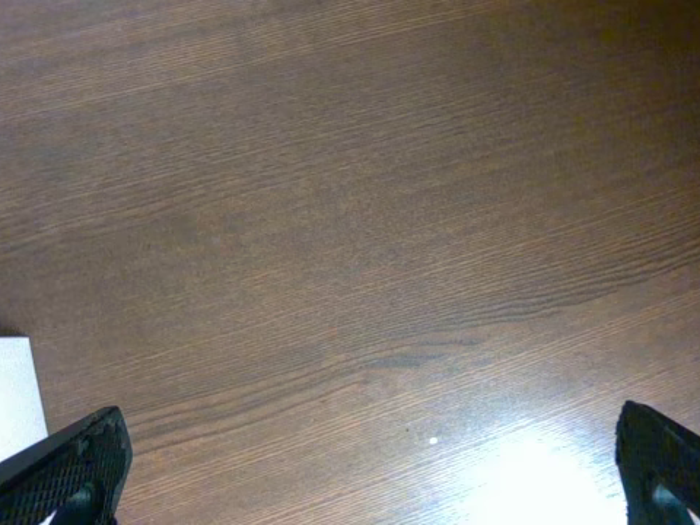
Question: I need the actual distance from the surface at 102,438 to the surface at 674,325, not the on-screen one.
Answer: 46.2cm

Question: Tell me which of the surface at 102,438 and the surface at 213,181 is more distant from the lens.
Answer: the surface at 213,181

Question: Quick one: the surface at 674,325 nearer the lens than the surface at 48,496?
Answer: no

